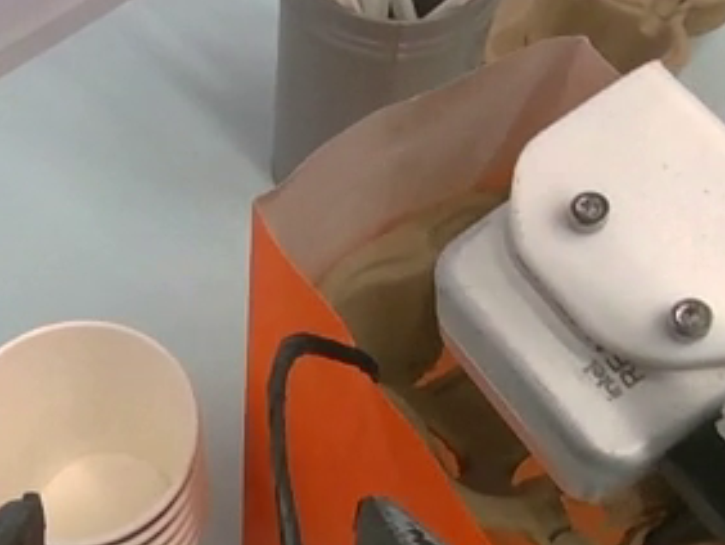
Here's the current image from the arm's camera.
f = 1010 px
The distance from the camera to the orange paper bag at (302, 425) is 28.3 cm.
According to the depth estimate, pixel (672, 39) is 60.5 cm from the camera.
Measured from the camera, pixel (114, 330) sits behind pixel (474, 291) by 19.9 cm.
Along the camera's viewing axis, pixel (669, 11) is 61.7 cm out.
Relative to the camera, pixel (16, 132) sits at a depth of 60.6 cm.
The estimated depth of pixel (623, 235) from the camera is 14.9 cm.
